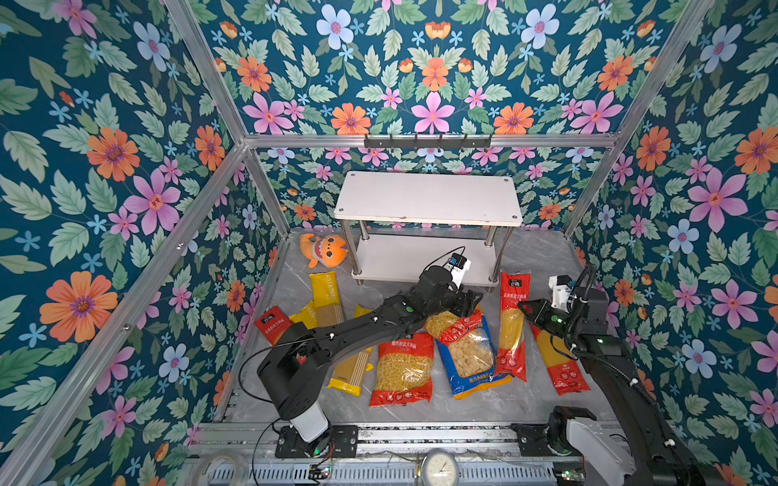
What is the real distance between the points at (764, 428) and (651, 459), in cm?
39.5
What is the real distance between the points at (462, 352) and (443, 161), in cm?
63.6
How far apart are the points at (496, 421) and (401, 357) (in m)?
0.304
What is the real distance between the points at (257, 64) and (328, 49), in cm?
20.0
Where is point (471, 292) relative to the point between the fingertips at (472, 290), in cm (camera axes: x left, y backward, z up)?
2.0, 8.8, 0.6
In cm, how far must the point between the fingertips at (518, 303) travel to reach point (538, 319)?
10.9
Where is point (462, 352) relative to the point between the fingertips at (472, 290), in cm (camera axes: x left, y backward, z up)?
1.7, -5.6, -18.6
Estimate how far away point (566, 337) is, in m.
0.627
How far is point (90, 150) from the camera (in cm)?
52.8
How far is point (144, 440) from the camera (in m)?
0.637
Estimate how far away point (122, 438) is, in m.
0.586
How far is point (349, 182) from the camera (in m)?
0.906
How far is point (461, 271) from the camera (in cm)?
72.3
